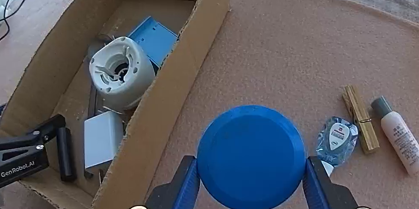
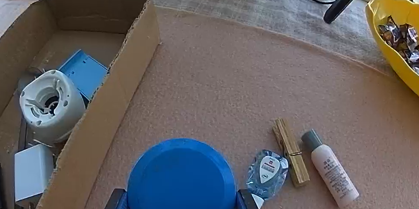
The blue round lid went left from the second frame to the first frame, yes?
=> No.
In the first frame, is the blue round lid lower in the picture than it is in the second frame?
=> No.
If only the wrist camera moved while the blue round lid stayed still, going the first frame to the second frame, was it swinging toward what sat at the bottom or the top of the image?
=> The top.
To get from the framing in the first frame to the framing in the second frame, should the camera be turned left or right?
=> Right.
